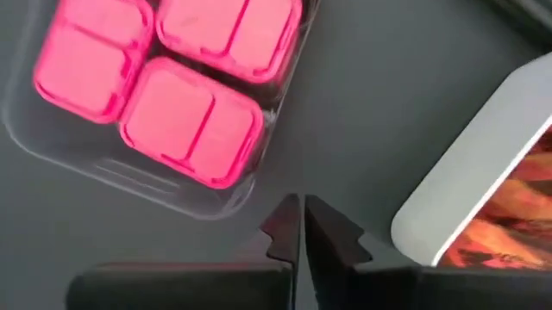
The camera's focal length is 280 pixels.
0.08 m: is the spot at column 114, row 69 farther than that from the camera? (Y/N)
Y
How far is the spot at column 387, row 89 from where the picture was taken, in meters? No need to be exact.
0.22 m
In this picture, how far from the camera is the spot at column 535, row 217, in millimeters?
141 mm
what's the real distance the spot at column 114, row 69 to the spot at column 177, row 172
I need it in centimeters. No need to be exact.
11 cm
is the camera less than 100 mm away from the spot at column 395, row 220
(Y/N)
N
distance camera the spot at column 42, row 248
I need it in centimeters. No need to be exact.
23 cm
